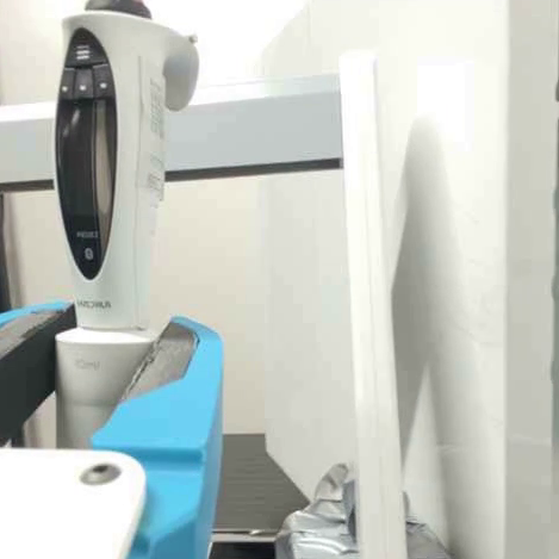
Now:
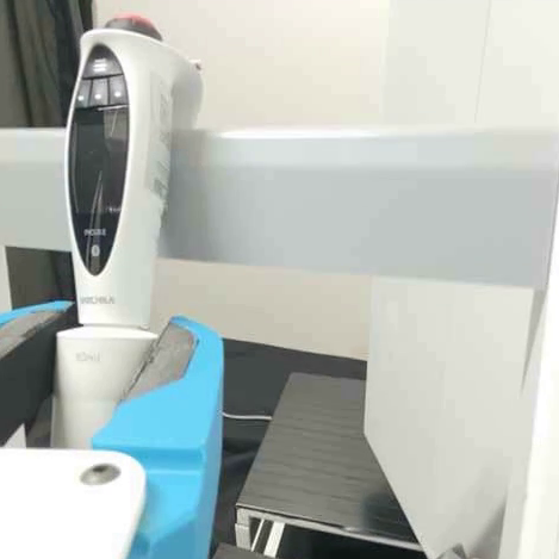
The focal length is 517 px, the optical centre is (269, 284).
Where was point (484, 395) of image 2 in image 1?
[343, 326]
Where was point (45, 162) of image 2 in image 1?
[5, 125]
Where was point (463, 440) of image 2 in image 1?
[336, 377]
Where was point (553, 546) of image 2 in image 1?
[370, 313]
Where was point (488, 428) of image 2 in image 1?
[349, 349]
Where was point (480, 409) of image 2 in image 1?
[343, 339]
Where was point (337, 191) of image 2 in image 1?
[215, 118]
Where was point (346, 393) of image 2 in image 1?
[251, 445]
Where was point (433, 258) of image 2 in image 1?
[277, 152]
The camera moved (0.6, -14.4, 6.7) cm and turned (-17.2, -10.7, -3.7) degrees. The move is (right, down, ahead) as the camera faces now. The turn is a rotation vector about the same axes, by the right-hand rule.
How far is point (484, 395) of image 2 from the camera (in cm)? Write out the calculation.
Same point in image 1: (343, 326)
Lens distortion: small
Without the rotation = (343, 326) rotated by (17.2, 10.7, 3.7) degrees = (451, 175)
Parallax in y = 175 - 395 = -220 px
Pixels from centre = 175 - 284 = -109 px
Depth = (focal length * move down - pixels from centre * move ahead) / parallax = (517 * (-14.4) - (-109) * 6.7) / (-220) = (-7444.8 - (-730.3)) / (-220) = -6714.5 / (-220) = 30.5 cm
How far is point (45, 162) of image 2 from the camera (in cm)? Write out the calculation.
Same point in image 1: (5, 125)
Lens distortion: small
Without the rotation = (5, 125) rotated by (17.2, 10.7, 3.7) degrees = (104, -63)
Parallax in y = -63 - 162 = -225 px
Pixels from centre = -63 - 284 = -347 px
Depth = (focal length * move down - pixels from centre * move ahead) / parallax = (517 * (-14.4) - (-347) * 6.7) / (-225) = (-7444.8 - (-2324.9)) / (-225) = -5119.9 / (-225) = 22.8 cm
